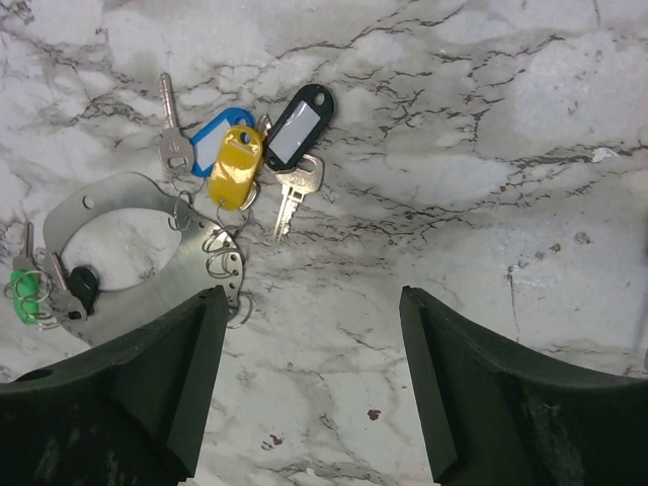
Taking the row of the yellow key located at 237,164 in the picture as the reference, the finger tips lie below it.
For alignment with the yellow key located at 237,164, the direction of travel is left.
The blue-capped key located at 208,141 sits 11.6 cm from the gripper's fingertips.
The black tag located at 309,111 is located 9.4 cm from the end effector's fingertips.
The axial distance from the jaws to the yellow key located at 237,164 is 8.5 cm.
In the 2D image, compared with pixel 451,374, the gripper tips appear higher.
